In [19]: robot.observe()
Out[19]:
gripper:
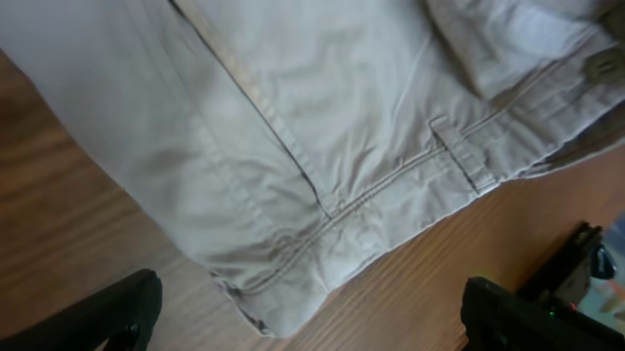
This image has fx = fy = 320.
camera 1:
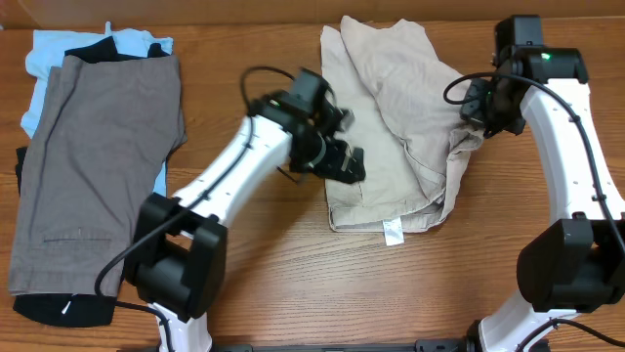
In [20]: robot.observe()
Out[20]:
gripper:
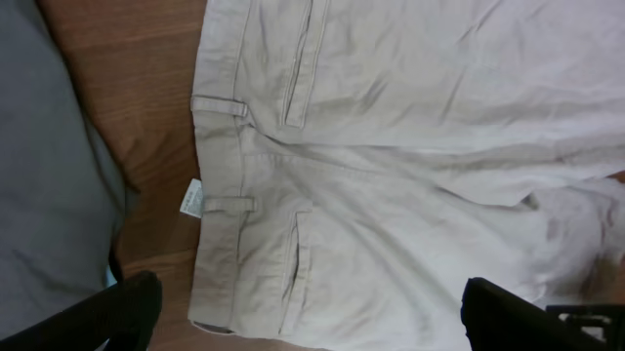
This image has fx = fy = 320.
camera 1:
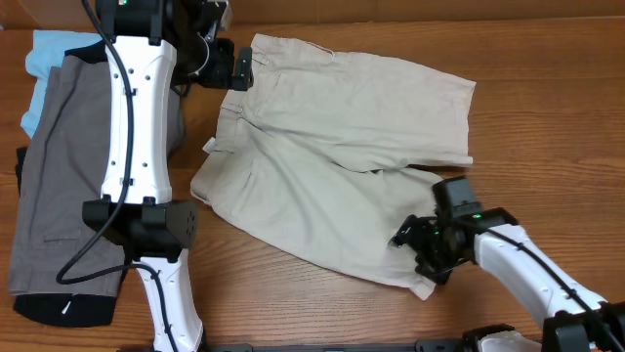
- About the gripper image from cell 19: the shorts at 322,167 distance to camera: 205 millimetres
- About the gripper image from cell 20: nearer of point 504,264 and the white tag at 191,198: The white tag at 191,198
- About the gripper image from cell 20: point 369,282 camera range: 375 millimetres
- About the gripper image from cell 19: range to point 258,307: 203 millimetres
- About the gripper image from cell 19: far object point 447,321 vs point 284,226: Point 447,321
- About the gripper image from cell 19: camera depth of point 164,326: 179 millimetres
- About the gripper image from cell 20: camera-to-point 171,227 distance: 327 millimetres
